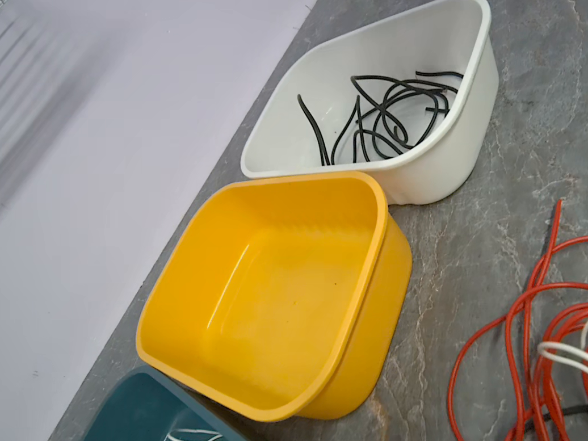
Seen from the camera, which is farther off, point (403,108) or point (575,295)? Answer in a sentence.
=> Between point (403,108) and point (575,295), the greater distance from the camera belongs to point (403,108).
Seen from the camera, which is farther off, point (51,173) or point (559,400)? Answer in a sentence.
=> Between point (51,173) and point (559,400), the greater distance from the camera belongs to point (51,173).
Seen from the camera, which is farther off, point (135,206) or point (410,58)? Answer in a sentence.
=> Between point (135,206) and point (410,58), the greater distance from the camera belongs to point (135,206).
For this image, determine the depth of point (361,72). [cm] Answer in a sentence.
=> The range from the camera to point (361,72) is 42.0 centimetres.
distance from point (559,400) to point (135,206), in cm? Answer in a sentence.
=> A straight line from point (559,400) to point (135,206) would be 58.0 centimetres long.
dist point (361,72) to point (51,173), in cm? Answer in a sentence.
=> The straight-line distance between point (361,72) and point (51,173) is 40.5 centimetres.
